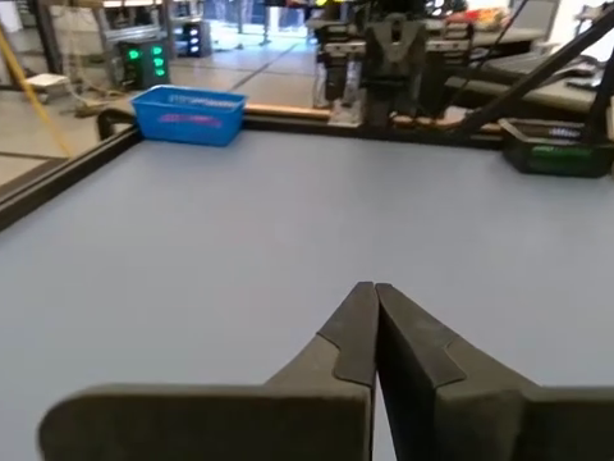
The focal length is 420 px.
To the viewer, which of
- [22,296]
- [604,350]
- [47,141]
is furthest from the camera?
[47,141]

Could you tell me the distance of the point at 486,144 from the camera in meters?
0.673

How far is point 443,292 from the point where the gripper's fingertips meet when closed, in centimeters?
25.6

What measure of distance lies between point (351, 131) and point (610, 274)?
437 mm

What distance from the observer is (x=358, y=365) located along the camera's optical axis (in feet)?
0.210

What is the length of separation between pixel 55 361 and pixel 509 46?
3.837 ft

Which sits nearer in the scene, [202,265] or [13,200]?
[202,265]

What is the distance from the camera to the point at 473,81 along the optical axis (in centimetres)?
84.5

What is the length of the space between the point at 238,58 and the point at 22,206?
5611 mm

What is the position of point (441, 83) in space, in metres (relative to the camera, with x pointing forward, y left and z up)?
(0.885, -0.295, 0.319)

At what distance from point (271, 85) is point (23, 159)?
245.9cm

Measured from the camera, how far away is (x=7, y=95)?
398.0 centimetres

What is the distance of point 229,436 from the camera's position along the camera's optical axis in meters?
0.036

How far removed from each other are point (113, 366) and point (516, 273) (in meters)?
0.335

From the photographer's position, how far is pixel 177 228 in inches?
16.63

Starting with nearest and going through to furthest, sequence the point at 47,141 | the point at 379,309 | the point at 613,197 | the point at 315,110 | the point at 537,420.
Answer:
the point at 537,420 < the point at 379,309 < the point at 613,197 < the point at 315,110 < the point at 47,141

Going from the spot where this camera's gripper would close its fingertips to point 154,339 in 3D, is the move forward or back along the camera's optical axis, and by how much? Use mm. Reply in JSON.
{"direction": "forward", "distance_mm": 182}

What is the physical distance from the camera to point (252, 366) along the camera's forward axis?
0.889ft

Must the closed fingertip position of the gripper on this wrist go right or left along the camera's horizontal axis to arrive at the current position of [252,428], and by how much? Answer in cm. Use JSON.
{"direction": "left", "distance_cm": 2.2}

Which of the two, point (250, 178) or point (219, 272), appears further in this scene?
point (250, 178)

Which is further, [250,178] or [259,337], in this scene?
[250,178]

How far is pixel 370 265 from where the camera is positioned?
1.234ft

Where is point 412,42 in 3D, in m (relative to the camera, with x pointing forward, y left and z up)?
(0.477, -0.124, 0.219)

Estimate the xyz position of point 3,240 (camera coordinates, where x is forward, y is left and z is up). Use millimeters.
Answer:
(397, 279, -9)

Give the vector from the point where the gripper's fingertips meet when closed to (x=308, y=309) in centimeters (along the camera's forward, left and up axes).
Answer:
(21.3, 1.6, -4.1)

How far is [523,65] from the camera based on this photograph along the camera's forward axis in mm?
899

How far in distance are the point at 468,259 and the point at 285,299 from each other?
0.184 m
